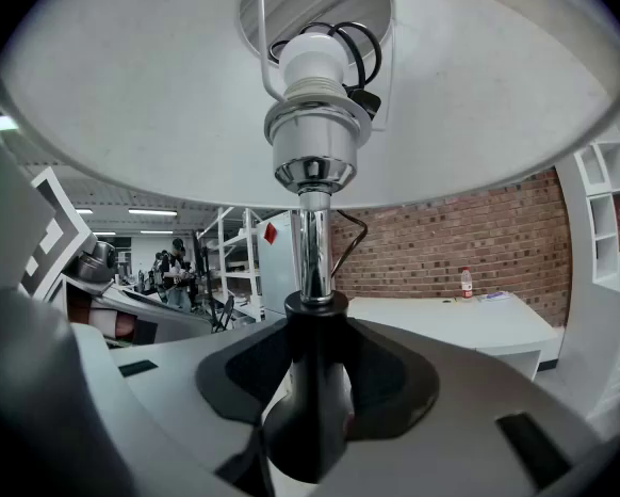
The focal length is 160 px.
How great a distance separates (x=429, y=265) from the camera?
1.067m

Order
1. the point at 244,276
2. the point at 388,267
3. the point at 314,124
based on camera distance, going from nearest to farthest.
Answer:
the point at 314,124, the point at 388,267, the point at 244,276

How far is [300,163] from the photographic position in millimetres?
76

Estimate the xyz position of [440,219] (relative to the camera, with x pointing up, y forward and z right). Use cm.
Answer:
(21.2, 99.5, 98.6)

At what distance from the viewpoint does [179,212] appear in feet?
12.752

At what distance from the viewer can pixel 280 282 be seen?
4.338 ft

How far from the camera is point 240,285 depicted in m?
2.928

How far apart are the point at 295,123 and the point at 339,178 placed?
0.130 feet

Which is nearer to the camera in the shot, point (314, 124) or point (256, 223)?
point (314, 124)

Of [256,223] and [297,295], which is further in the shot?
[256,223]

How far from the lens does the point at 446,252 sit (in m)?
0.977

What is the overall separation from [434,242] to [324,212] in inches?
52.67

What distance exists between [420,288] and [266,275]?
1.324 metres

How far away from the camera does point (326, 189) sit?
0.084 metres

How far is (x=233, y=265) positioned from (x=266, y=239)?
115.3 centimetres

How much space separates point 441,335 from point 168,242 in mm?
5888

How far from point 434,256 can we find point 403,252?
248 mm

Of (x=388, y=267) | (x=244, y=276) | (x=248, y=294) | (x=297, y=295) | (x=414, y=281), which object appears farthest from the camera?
(x=248, y=294)

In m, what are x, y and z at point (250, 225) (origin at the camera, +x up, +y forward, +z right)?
(0.225, 1.556, -0.593)

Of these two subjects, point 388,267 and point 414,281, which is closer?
point 414,281

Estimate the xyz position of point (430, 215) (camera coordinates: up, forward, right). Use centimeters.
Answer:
(24.3, 104.3, 93.3)

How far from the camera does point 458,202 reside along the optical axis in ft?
2.924

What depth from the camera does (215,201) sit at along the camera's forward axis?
4.81 inches
